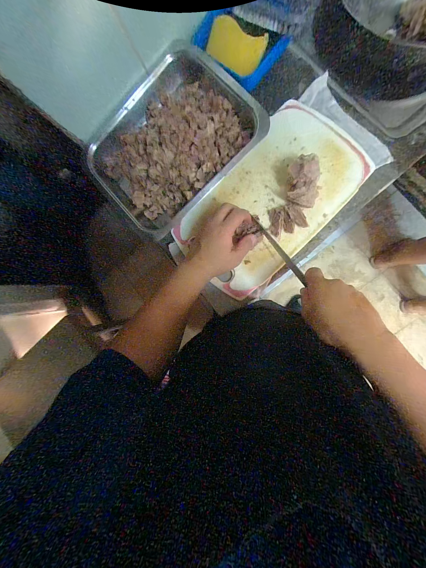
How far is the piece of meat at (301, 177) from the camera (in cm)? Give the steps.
Opposite edges: (307, 154), (303, 208)
Physical size ≈ 10.4 cm
Apparent size = sqrt((307 - 303)^2 + (208 - 154)^2) = 54 px
Focal length ≈ 220 px
Depth = focal length * physical size / apparent size = 220 * 10.4 / 54 = 42.4 cm
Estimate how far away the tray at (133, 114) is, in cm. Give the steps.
Opposite edges: (231, 77), (109, 200)
Physical size ≈ 35.2 cm
Apparent size = sqrt((231 - 109)^2 + (200 - 77)^2) = 173 px
Depth = focal length * physical size / apparent size = 220 * 35.2 / 173 = 44.8 cm
